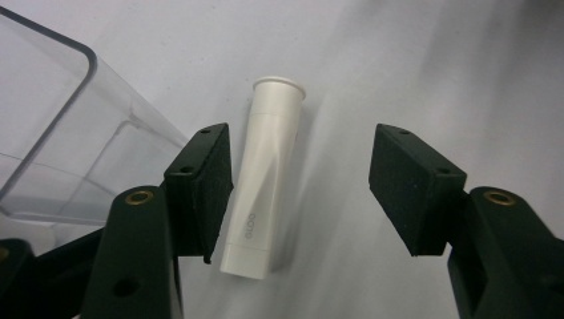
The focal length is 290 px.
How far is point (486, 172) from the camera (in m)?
0.139
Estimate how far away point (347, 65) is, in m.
0.161
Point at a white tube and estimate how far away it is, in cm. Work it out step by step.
Position in the image: (262, 180)
Edge pixels: (242, 275), (282, 77)
Apparent size = √((282 - 242)² + (275 - 77)²) = 202 px
True size ≈ 8.9 cm
Distance from the camera = focal length · true size / apparent size = 290 · 8.9 / 202 = 12.8 cm
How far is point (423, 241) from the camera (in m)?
0.073
